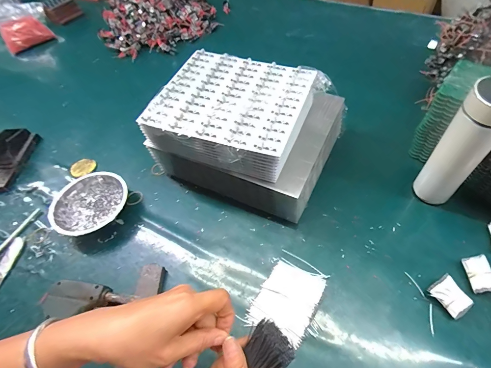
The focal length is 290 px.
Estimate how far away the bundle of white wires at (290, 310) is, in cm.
44.3
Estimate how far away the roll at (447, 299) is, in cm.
42.5
